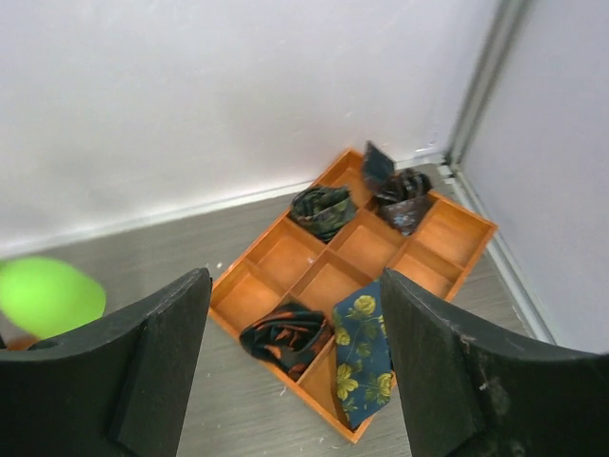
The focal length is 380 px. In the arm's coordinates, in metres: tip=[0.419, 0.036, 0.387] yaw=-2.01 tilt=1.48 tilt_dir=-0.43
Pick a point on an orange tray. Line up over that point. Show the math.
Orange tray: pixel (286, 255)
Going straight down, the gripper lands at: (324, 413)
Offset right in the image ≈ -0.050 m
Offset up in the image ≈ 0.227 m
Image right, in the arm's axes = (cos(yaw), sin(yaw)) = (cos(-2.01), sin(-2.01)) = (-0.425, -0.905)
Image up, in the arm's axes = (-sin(yaw), cos(yaw)) = (0.905, -0.425)
Move = offset right × image right + offset up × image up = -0.050 × (-0.425, -0.905) + 0.227 × (0.905, -0.425) = (0.227, -0.051) m
Target = tip + move = (0.419, 0.036) + (0.227, -0.051) = (0.646, -0.015) m
Length of the move = √(0.227² + (-0.051)²) = 0.233 m
Lined up before moving (within 0.02 m)? 0.233 ≥ 0.02, so no
